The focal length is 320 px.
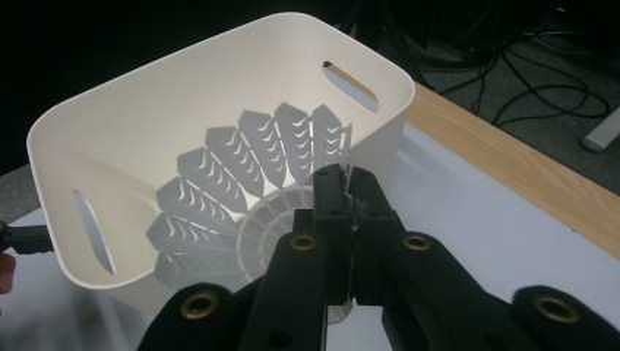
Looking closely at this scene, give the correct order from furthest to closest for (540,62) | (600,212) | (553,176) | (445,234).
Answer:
(540,62) > (553,176) > (600,212) > (445,234)

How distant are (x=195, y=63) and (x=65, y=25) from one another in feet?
3.078

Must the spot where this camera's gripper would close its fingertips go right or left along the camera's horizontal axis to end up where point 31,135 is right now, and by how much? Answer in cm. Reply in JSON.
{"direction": "left", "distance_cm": 21.1}

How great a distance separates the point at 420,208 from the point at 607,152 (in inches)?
48.62

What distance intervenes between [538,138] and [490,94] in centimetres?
28.0

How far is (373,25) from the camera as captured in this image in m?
1.423

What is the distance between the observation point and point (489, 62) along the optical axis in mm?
1485

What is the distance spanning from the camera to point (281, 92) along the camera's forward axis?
0.383 metres

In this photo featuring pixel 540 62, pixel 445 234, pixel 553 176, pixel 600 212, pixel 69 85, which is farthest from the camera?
pixel 540 62

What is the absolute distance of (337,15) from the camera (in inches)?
58.01

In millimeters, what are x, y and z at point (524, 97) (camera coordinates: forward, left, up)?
(1334, -908, 328)

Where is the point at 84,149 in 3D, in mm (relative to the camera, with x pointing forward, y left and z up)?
(274, 196, 22)

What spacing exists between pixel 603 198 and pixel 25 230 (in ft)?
1.781

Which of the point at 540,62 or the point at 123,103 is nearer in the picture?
the point at 123,103

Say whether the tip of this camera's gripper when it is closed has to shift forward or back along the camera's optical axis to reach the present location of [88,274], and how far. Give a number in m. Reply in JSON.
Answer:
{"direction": "forward", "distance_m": 0.063}

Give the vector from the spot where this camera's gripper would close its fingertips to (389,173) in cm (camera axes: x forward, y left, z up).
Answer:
(18.4, -6.6, 0.8)

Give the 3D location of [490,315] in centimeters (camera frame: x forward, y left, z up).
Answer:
(5.1, -2.9, -2.3)

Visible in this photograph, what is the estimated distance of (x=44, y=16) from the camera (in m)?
0.891

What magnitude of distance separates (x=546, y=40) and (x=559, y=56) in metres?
0.139

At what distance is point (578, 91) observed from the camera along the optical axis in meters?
1.324

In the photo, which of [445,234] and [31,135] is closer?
[31,135]

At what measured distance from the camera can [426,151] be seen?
1.275 feet

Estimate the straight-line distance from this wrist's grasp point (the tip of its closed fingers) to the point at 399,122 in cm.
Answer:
14.0

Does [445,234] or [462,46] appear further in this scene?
[462,46]

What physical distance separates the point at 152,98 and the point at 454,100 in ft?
4.385

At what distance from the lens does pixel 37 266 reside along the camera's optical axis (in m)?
0.329

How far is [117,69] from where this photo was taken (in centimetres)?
108.7
